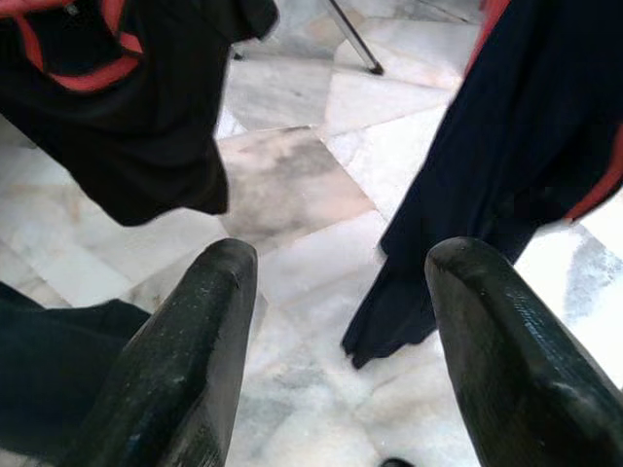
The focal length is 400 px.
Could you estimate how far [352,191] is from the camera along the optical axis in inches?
35.61

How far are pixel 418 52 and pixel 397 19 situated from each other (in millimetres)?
148

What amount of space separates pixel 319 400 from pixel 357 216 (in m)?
0.386

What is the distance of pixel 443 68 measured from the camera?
102.6 cm

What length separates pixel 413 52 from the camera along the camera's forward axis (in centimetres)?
106.7

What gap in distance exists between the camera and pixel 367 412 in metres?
0.701

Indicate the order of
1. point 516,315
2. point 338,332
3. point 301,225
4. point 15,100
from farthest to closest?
point 301,225 > point 338,332 > point 15,100 > point 516,315

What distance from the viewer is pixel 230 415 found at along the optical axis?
0.072 metres

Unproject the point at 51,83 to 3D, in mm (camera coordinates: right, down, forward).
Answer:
(-258, -148, 387)

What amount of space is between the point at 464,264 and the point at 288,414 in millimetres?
710

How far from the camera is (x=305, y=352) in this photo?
2.491ft

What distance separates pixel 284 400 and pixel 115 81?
58.2 cm

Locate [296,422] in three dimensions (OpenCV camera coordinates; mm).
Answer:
(-31, 338, 705)

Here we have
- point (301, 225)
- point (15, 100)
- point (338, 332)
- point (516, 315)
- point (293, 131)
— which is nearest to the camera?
point (516, 315)

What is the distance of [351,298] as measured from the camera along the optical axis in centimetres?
79.7

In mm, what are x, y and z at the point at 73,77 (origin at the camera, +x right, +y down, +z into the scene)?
(-237, -154, 387)

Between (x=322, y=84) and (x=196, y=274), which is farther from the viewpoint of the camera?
(x=322, y=84)

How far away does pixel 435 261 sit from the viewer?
95mm

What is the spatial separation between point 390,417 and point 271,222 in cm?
46.5

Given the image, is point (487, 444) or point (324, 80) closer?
point (487, 444)

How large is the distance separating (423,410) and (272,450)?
0.275 meters

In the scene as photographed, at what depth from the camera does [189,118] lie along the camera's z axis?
0.511m

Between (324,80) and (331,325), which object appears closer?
(331,325)
